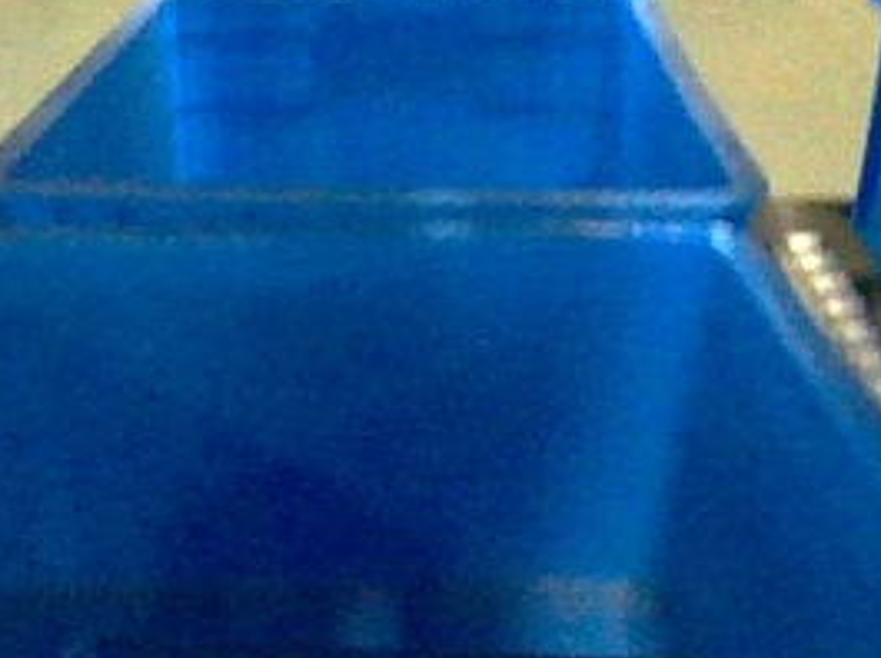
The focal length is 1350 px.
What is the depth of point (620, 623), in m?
0.54
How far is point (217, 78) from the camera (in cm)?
90.5
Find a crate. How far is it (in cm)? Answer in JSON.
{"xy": [267, 108], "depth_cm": 91.2}
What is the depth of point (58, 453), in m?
0.53
